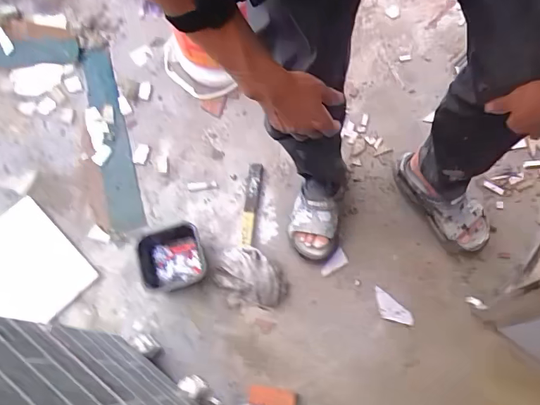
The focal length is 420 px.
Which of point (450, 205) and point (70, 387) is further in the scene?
point (450, 205)

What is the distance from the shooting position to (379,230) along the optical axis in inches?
41.74

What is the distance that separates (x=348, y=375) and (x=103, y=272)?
0.662 m

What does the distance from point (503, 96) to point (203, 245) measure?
757 mm

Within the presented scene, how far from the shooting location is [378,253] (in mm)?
1047

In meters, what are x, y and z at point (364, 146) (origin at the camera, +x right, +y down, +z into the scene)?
(0.273, -0.154, 1.187)

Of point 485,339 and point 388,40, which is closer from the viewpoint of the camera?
point 485,339

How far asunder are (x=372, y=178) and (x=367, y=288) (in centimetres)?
31.2

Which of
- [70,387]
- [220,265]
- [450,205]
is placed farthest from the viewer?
[220,265]

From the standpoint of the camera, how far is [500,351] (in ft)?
3.187

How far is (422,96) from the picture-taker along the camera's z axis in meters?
1.233

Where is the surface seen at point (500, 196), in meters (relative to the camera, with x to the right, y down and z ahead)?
(0.634, -0.013, 1.106)

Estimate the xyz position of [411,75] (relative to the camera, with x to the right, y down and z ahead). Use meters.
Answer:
(0.431, -0.377, 1.265)

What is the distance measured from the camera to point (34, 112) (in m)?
1.251

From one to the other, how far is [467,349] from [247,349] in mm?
527

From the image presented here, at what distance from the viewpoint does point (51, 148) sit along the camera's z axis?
121.0cm

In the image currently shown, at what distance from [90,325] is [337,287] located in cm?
65.3

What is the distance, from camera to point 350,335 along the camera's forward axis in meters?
0.994

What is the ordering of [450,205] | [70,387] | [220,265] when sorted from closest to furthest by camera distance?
[70,387] → [450,205] → [220,265]

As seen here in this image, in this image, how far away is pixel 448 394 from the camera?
0.897 m

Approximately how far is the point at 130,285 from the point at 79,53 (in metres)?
0.718

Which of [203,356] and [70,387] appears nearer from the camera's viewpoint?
[70,387]

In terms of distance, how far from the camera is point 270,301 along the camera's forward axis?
1.017m
